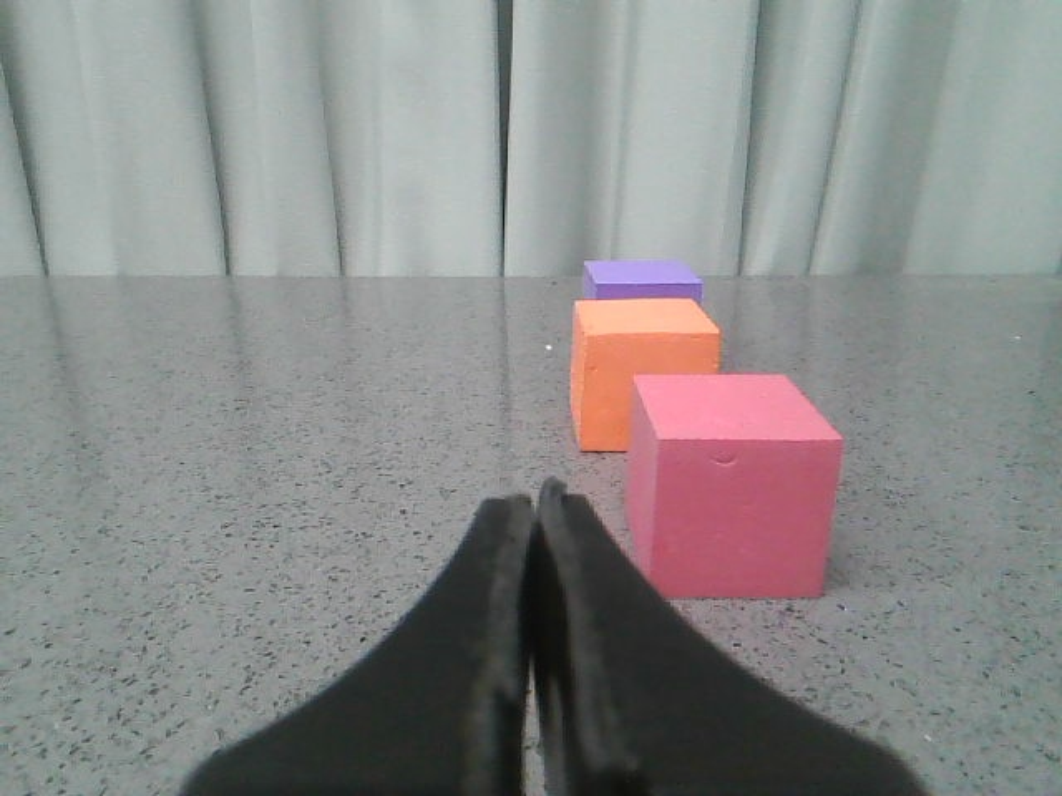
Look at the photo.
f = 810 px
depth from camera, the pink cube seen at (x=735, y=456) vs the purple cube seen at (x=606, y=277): closer
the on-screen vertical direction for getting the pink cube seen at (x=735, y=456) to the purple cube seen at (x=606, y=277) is up
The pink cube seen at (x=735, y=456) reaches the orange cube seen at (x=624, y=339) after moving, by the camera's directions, 1 in left, 2 in up and 4 in forward.
